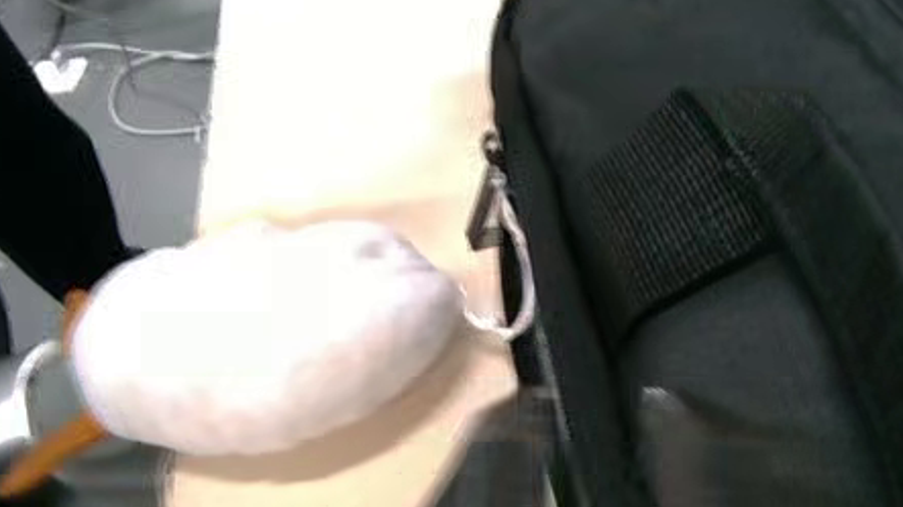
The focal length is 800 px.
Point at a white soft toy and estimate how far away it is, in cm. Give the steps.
Pixel: (253, 339)
Opposite edges: (75, 368), (460, 302)
Span in pixels = √((460 − 75)² + (368 − 302)²) = 391 px
Physical span ≈ 10.1 cm
Distance = focal length × physical span ÷ span in pixels = 800 × 10.1 ÷ 391 = 20.7 cm
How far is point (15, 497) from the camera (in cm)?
35.4
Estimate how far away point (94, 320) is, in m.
0.207
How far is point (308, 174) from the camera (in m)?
0.244
